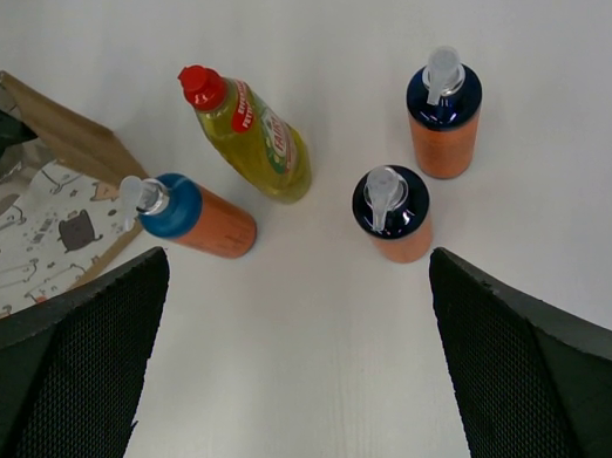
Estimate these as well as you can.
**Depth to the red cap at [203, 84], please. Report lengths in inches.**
~12.5 in

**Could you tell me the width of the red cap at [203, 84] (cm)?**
~3.4 cm

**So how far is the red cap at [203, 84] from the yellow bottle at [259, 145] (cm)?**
~8.0 cm

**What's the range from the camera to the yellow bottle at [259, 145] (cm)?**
~38.1 cm

